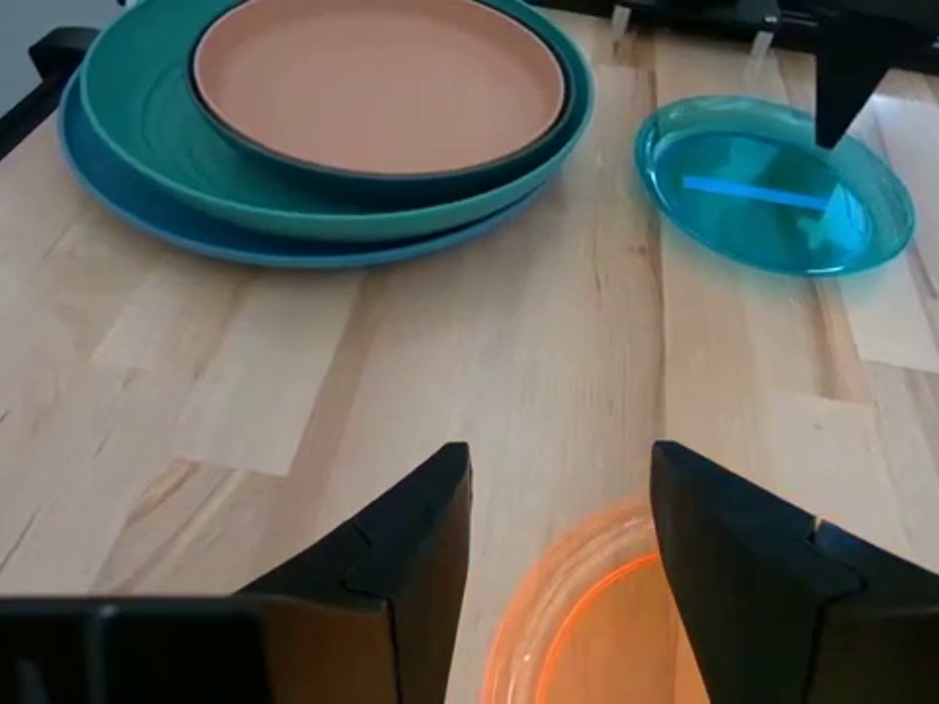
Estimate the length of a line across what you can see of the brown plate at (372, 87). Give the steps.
Actual span ≈ 17.9 cm
Edges: (196, 88), (564, 88)
Span in the image = 564 − 196 = 368 px
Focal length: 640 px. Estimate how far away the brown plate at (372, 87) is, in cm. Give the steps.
Distance = focal length × actual span ÷ span in the image = 640 × 17.9 ÷ 368 = 31.1 cm
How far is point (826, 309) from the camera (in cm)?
31.3
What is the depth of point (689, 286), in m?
0.312
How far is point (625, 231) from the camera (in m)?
0.332
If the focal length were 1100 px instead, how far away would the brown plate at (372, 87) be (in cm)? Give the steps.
Distance = focal length × actual span ÷ span in the image = 1100 × 17.9 ÷ 368 = 53.5 cm
